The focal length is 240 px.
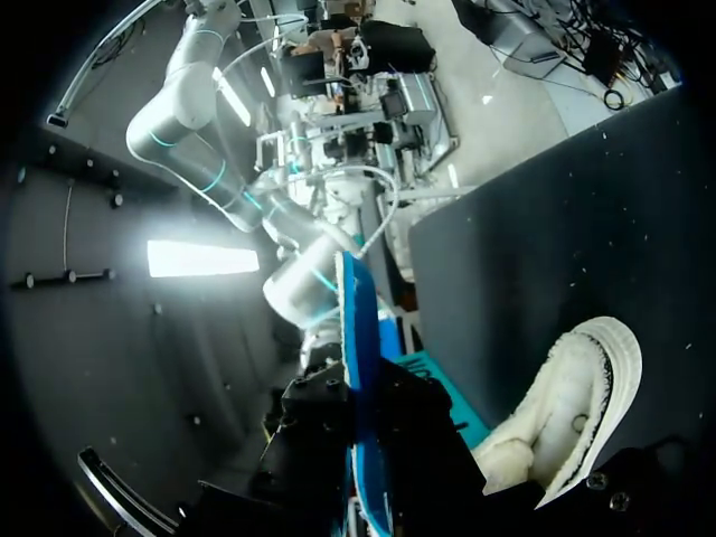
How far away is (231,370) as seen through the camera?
3249mm

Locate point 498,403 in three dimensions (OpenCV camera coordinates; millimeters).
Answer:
(194, 186, 265)

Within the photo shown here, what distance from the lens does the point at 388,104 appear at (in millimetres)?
1458

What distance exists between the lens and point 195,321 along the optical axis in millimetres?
2659

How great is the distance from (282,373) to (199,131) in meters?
5.48

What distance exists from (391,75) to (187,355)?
3.91 metres

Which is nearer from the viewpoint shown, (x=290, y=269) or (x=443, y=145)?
(x=290, y=269)

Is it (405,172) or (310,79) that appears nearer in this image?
(310,79)

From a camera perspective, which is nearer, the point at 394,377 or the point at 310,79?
the point at 394,377

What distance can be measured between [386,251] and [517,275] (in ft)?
3.62

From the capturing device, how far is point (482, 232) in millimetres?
274

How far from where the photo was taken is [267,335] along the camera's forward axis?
4623 millimetres

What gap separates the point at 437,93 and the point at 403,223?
120.4cm

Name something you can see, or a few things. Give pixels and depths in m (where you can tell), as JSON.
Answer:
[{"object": "shoe", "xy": [572, 404]}, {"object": "insole", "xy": [352, 336], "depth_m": 0.089}]

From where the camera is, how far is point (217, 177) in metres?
0.44

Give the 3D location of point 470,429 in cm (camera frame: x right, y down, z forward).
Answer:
(17.8, 25.8, 30.5)

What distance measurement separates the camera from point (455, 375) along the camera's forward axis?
433mm

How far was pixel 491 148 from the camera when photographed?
1.06 m
